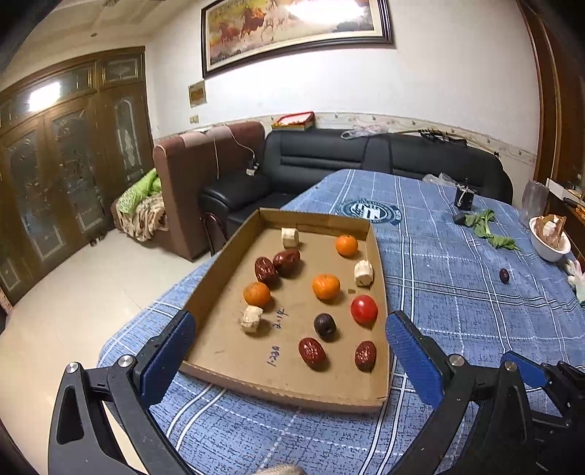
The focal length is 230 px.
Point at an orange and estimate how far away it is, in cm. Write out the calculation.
Pixel: (325, 286)
Edge pixels: (312, 287), (340, 287)
Size in the image = 340 - 312 = 28 px
Physical size: about 3.3 cm
Distance = focal length * physical size / size in the image = 230 * 3.3 / 28 = 27.1 cm
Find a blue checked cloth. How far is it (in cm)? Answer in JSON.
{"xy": [441, 271], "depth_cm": 30.2}
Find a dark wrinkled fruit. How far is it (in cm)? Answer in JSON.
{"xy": [366, 348], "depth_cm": 19.0}
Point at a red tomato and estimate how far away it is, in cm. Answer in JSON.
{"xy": [364, 309], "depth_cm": 22.7}
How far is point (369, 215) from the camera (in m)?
0.47
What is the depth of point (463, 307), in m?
0.23
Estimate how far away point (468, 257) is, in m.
0.32
